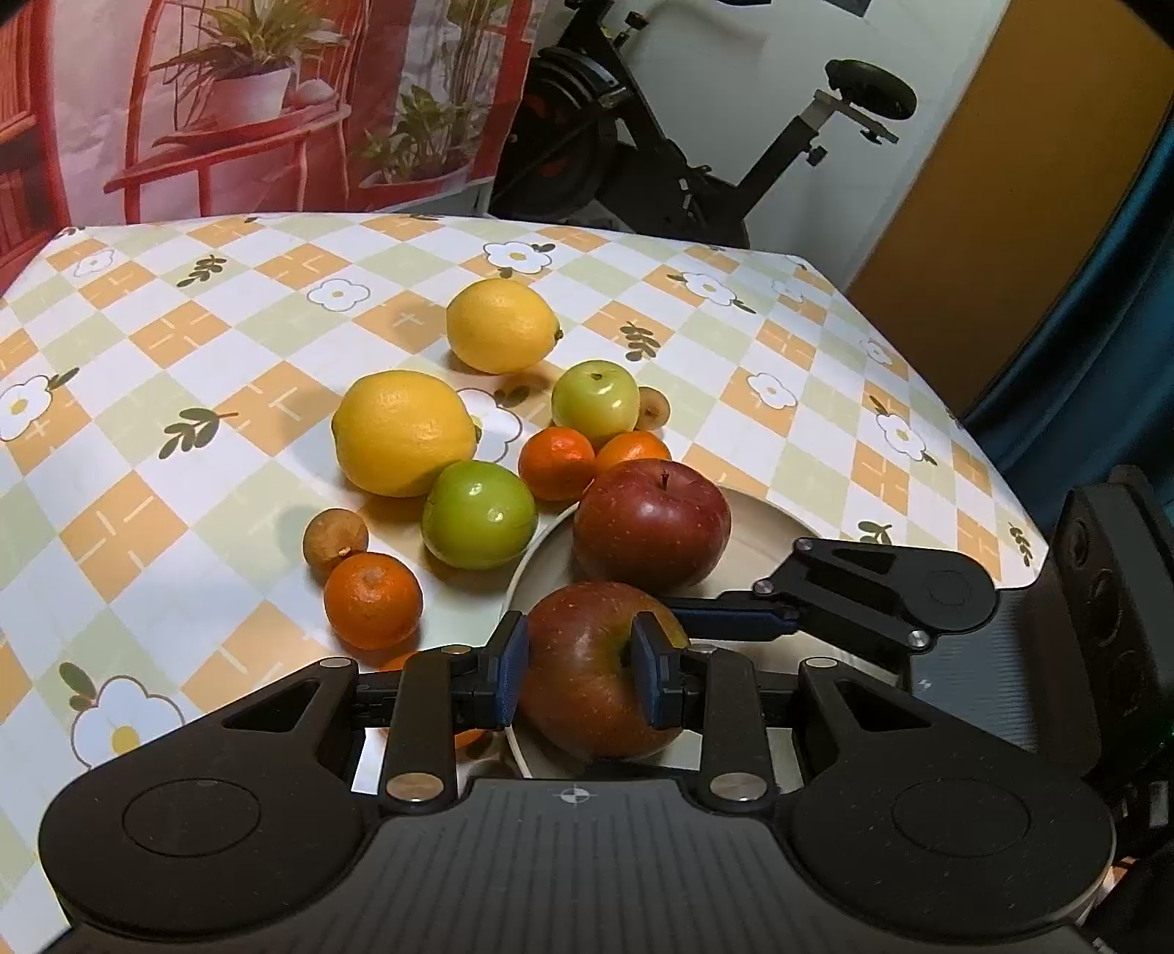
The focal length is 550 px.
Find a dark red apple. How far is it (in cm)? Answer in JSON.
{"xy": [650, 521], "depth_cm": 20.7}
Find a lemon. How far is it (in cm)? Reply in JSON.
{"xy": [401, 425], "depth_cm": 21.9}
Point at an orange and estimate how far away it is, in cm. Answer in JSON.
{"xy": [373, 597], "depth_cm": 18.8}
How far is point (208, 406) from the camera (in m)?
0.251
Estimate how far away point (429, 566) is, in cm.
23.6
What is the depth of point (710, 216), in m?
1.145
